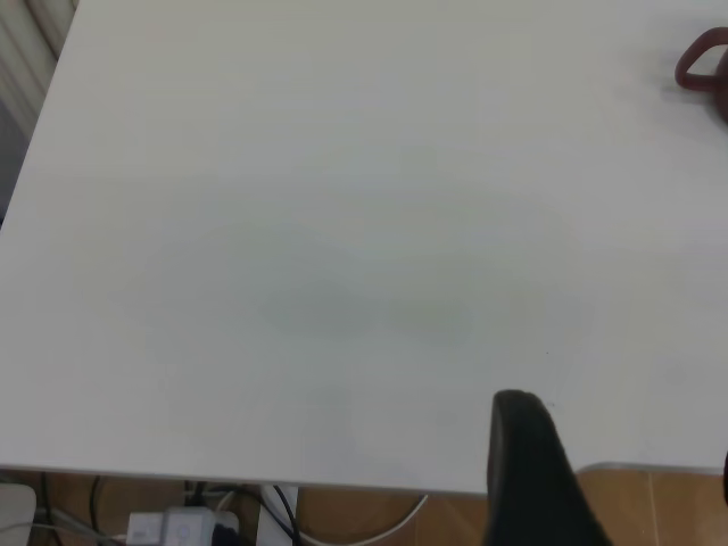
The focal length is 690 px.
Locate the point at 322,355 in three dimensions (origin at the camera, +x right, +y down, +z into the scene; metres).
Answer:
(-0.035, 0.052, 0.487)

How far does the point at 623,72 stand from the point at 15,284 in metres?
0.511

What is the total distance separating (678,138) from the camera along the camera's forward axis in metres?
0.563

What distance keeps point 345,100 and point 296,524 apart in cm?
77.3

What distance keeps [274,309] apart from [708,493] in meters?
0.925

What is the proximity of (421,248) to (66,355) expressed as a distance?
0.864 ft

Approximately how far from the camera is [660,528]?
110.3cm

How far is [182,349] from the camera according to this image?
490mm

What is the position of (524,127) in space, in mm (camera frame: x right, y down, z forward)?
(124, -125, 568)

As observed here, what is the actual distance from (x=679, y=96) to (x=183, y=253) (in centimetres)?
42.0

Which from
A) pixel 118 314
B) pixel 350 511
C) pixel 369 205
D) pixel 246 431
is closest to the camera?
pixel 246 431

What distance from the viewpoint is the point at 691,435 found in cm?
46.1

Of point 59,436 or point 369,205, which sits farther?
point 369,205

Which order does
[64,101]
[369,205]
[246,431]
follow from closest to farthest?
[246,431], [369,205], [64,101]

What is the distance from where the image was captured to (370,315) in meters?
0.499

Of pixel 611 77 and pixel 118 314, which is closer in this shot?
pixel 118 314

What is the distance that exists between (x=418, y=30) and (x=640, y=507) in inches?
33.81

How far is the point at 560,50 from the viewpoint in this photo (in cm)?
60.3

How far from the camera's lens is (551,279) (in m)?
0.510

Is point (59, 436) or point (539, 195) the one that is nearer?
point (59, 436)

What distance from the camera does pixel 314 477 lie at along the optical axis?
450 mm

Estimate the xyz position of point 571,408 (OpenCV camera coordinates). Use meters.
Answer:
(0.134, 0.086, 0.469)

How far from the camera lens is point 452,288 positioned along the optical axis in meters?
0.508
